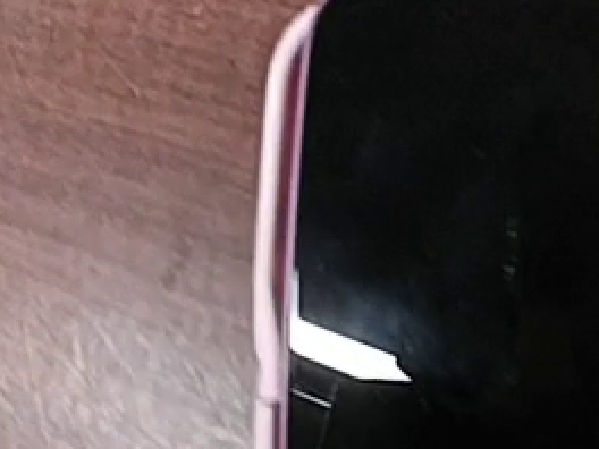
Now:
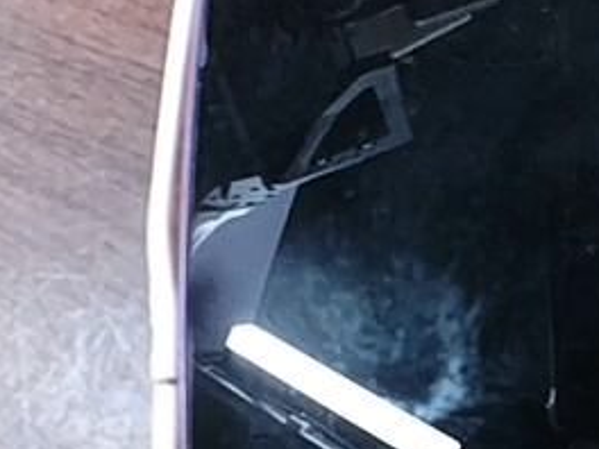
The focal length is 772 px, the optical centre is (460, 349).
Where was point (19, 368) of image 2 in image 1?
[31, 374]
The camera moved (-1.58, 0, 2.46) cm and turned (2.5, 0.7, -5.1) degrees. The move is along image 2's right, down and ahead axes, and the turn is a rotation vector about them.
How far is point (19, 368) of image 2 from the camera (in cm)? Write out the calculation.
Match in image 1: (31, 374)
Lens distortion: too large to triangulate
Estimated depth ~ 10.0 cm
